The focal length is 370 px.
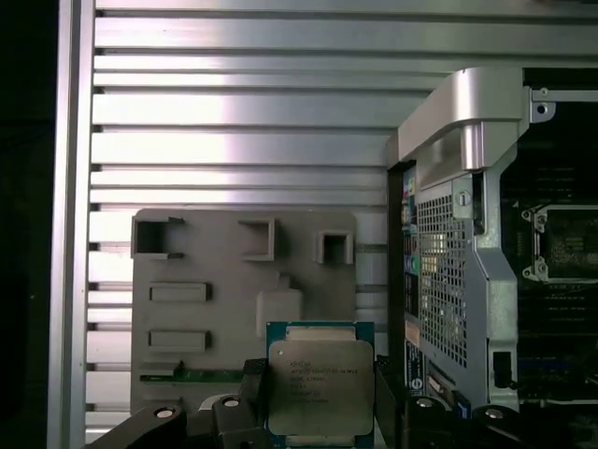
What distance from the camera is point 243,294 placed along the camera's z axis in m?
0.36

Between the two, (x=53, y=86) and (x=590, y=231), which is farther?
(x=53, y=86)

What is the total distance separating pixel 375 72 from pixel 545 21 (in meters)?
0.19

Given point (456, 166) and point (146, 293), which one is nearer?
point (456, 166)

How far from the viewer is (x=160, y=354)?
0.36m

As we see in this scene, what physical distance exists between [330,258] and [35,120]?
1280 millimetres

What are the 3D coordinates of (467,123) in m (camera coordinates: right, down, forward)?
(0.098, -0.060, 0.212)

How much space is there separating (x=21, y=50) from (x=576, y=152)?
153.1 cm

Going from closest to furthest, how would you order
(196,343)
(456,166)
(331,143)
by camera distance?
(456,166) → (196,343) → (331,143)

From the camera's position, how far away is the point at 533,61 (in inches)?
15.01

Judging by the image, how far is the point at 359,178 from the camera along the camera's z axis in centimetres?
37.5

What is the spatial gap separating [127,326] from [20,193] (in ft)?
3.68

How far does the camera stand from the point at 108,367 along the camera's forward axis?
366 millimetres

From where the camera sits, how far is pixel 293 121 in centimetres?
37.6

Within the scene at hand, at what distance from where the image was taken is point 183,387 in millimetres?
358

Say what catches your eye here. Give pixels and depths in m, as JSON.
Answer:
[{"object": "counter", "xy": [234, 141], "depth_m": 0.374}, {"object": "computer case", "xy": [457, 282], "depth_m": 0.240}, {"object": "grey fixture", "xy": [206, 282], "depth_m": 0.362}, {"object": "cpu", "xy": [321, 389], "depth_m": 0.148}]

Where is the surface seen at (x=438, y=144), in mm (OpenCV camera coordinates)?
(104, -62, 272)

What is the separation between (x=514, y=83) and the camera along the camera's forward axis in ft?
0.67
